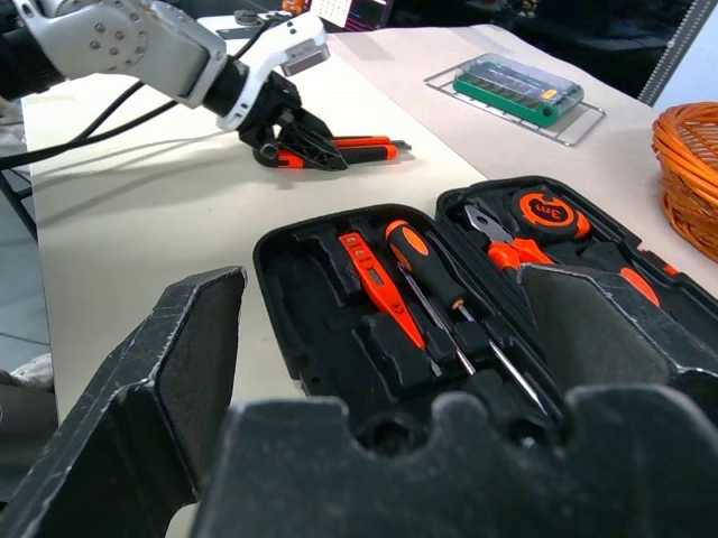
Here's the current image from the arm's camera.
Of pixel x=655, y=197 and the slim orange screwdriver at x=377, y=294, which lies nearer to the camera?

the slim orange screwdriver at x=377, y=294

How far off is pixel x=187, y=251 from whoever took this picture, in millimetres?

314 mm

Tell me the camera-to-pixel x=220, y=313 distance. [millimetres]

83 mm

